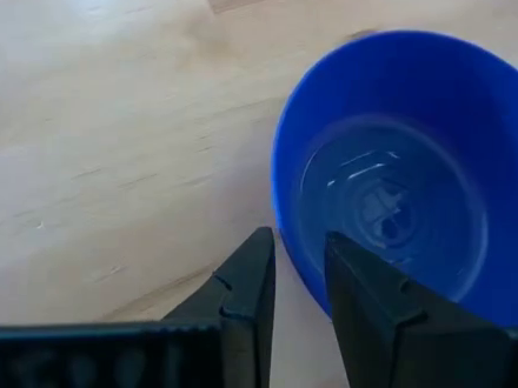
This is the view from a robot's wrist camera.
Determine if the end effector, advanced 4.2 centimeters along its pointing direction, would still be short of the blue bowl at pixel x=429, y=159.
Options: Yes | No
Yes

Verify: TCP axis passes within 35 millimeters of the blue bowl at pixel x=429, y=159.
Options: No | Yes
No

